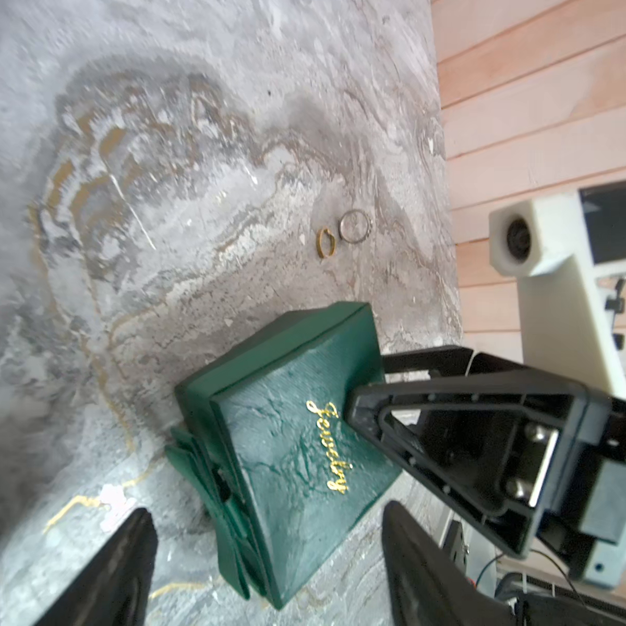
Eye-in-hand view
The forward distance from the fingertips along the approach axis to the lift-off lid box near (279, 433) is 36 mm.
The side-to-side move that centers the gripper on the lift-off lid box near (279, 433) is 4 mm right.
